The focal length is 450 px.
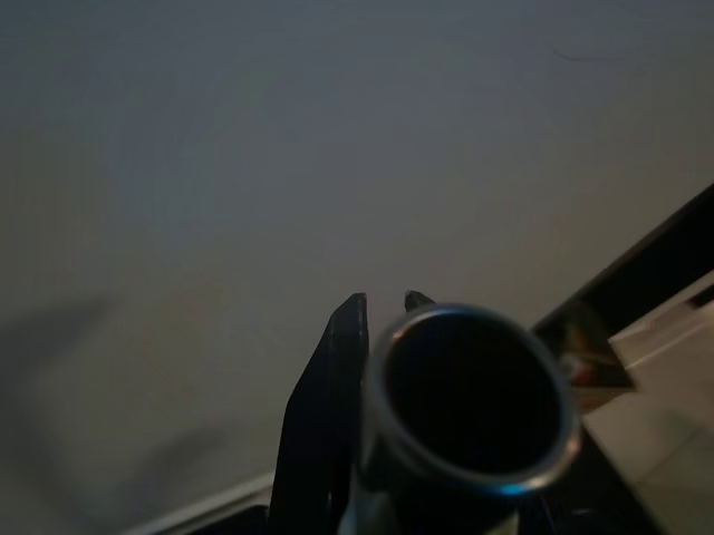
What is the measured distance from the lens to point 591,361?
0.86 metres

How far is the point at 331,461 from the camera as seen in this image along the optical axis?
0.07m

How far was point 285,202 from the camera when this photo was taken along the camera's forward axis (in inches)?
8.63

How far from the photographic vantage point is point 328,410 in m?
0.07

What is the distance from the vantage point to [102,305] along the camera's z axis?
21.7 cm

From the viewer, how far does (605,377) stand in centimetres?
85.5

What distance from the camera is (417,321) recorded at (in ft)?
0.22
